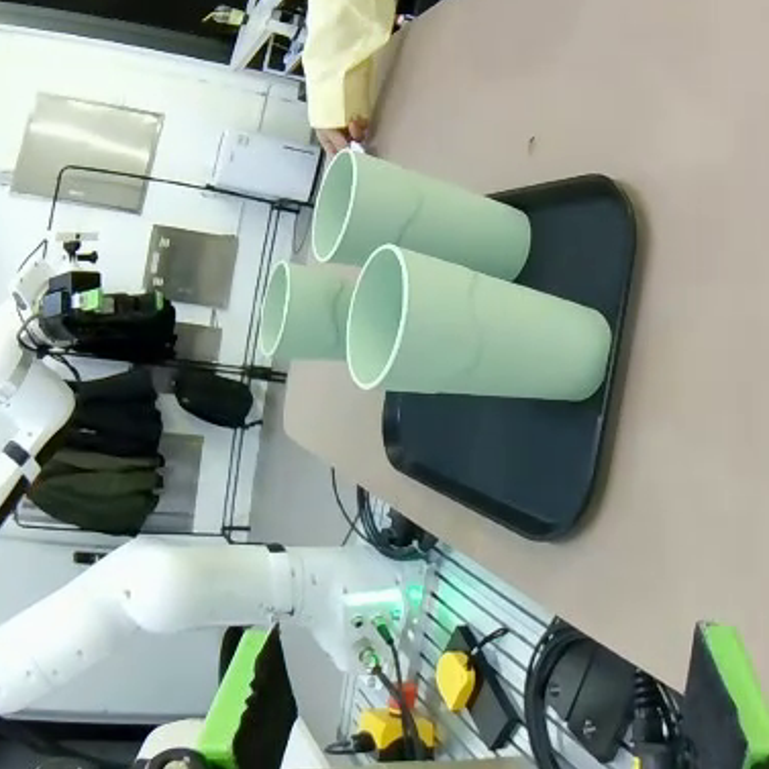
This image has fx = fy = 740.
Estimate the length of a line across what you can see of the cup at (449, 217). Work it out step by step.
Actual span ~ 17.1 cm
Endpoints: (316, 204), (529, 226)
Span in the image = sqrt((529 - 316)**2 + (226 - 204)**2) = 214 px
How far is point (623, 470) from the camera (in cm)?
46.8
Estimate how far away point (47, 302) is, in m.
0.842
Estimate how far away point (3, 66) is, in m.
3.314
